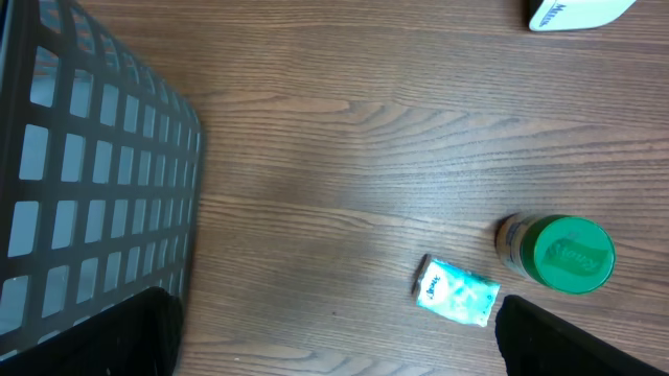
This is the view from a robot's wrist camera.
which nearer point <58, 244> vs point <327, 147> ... point <58, 244>
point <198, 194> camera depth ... 38.7 cm
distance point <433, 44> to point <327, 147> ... 16.6 cm
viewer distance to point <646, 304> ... 35.4 cm
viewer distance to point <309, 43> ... 39.1 cm
